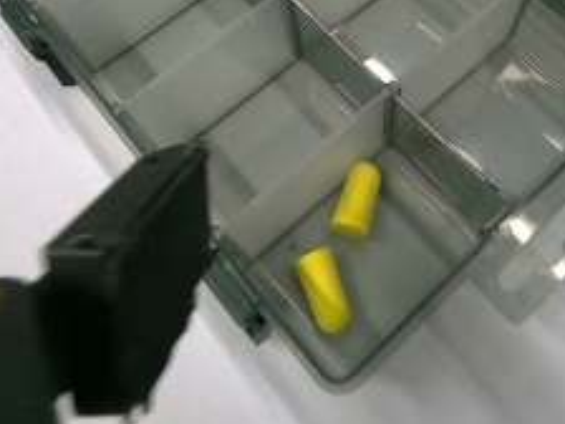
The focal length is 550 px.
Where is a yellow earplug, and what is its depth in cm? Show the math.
Location: (351, 218)
Opposite edges: (347, 236), (371, 164)
Apparent size = √((371 - 347)² + (236 - 164)²) = 76 px
Physical size ≈ 2.4 cm
Depth = focal length · physical size / apparent size = 550 · 2.4 / 76 = 17.4 cm
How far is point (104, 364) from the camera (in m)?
0.066
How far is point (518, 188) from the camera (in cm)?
18.6
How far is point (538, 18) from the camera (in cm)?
20.7
